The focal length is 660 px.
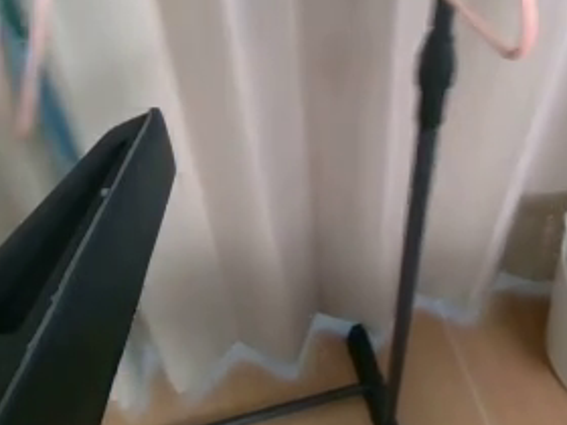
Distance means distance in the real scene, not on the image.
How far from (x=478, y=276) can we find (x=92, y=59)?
30.39 inches

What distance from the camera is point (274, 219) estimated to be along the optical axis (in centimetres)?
90.9

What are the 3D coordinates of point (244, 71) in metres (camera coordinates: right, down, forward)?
(-0.041, -0.152, 0.718)

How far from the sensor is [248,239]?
0.95 meters

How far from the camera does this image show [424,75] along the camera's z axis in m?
0.54

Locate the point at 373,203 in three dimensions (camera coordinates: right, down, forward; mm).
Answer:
(130, -14, 949)

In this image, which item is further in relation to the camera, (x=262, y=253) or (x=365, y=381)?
(x=365, y=381)

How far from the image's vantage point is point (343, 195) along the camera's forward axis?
0.97m

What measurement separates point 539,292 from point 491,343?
158 mm

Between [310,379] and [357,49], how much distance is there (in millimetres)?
684

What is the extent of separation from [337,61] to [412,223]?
0.727 ft

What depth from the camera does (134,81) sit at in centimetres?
74.3

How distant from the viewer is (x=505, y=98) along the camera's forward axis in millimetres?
857

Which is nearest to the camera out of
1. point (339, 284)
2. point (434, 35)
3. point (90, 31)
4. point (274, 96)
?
point (434, 35)

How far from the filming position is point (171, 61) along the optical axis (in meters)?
0.74

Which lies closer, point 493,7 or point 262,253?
point 493,7

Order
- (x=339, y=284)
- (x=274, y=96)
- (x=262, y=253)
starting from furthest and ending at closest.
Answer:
(x=339, y=284) > (x=262, y=253) > (x=274, y=96)

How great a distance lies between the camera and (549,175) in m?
1.05

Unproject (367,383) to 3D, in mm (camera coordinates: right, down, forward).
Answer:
(151, 300, 1191)

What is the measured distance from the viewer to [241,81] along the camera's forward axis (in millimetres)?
723

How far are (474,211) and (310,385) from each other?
43.7 centimetres

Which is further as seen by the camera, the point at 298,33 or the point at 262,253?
the point at 262,253

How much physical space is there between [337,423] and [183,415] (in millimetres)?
266
